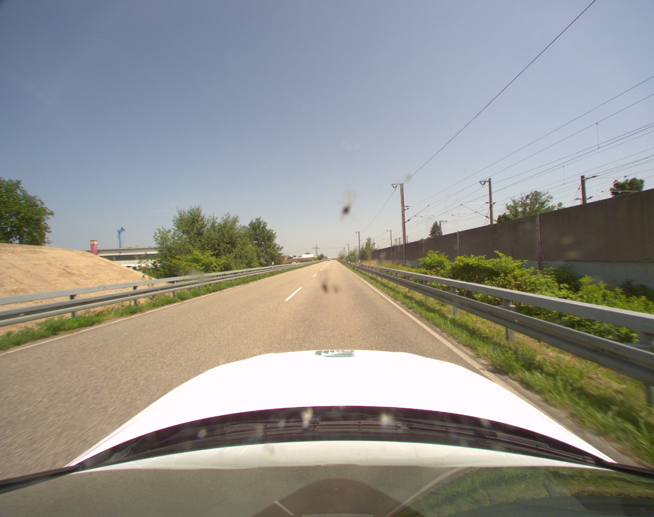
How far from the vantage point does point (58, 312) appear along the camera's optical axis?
5.76 m

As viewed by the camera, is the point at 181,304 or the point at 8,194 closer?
the point at 181,304

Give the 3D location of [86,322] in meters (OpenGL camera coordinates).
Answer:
(-5.94, -1.57, -5.93)

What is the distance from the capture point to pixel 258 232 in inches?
1409

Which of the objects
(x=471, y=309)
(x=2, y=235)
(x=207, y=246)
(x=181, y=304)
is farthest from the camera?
(x=2, y=235)

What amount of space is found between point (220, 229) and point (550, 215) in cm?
2288

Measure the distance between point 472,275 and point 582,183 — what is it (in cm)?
2445

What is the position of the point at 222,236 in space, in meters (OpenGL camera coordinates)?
(-9.60, 1.75, -21.47)

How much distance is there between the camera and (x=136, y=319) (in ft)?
21.8

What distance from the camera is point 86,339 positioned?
500 cm

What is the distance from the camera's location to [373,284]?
548 inches

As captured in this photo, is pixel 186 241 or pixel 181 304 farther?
pixel 186 241

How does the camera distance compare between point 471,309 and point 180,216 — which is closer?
point 471,309

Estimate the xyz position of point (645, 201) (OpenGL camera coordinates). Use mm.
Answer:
(9875, 1733, -7691)

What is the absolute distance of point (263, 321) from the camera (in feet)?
20.0

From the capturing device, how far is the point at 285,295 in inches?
410

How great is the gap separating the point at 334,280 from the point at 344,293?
7070 millimetres

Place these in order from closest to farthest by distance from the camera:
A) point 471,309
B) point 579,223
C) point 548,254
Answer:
1. point 471,309
2. point 579,223
3. point 548,254

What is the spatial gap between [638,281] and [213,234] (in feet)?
78.5

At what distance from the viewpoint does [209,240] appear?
68.8ft

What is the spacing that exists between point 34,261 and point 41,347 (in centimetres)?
786

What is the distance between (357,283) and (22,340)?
12788mm

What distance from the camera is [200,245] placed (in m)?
20.2
